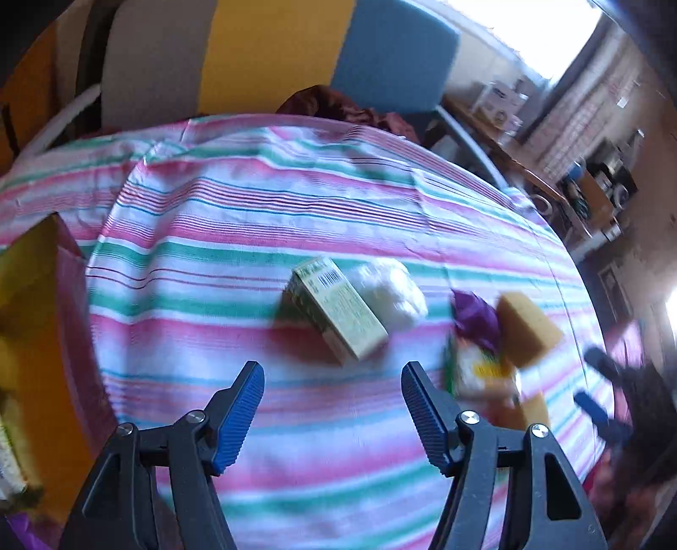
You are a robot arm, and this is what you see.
Operator: If the soft white wad and the spongy yellow block near (x=529, y=330) swapped places, which way would the soft white wad have to move across the image, right or left?
[A] left [B] right
Robot: [B] right
Operator: To keep a tool well away from the soft white wad, on which side of the spongy yellow block near (x=529, y=330) should it wait, left or right in the image?
[A] right [B] left
Robot: [A] right
Operator: If the camera panned right, would the crinkly purple wrapper's distance from the centre of the view grow?
[A] no [B] yes
Robot: [A] no
Operator: To find the crinkly purple wrapper in a copy of this photo rotated 180 degrees, should you look on the right or left?
[A] left [B] right
Robot: [A] left
